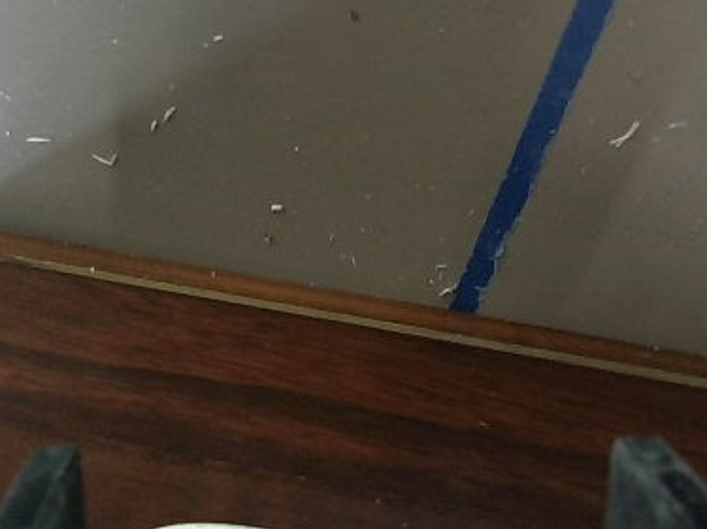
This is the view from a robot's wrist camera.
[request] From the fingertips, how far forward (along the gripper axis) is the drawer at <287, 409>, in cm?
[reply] 10.2 cm.
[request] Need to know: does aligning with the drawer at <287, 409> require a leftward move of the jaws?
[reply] yes
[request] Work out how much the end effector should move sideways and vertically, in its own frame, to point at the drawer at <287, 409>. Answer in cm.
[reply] Left 1.2 cm, then down 3.6 cm.
